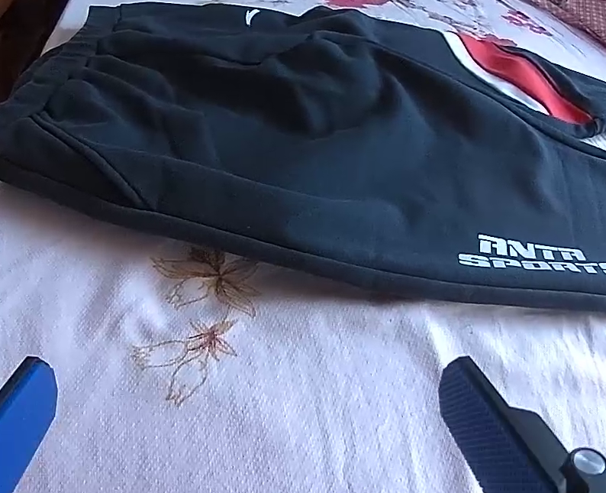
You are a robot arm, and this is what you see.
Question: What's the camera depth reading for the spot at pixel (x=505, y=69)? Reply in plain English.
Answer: 48.2 centimetres, roughly.

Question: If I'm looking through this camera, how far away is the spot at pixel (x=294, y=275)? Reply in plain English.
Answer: Estimated at 25.8 centimetres.

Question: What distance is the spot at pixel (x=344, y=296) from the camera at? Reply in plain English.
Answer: Looks like 25.4 centimetres.

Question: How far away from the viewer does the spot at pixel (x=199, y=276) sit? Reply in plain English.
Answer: Approximately 24.8 centimetres.

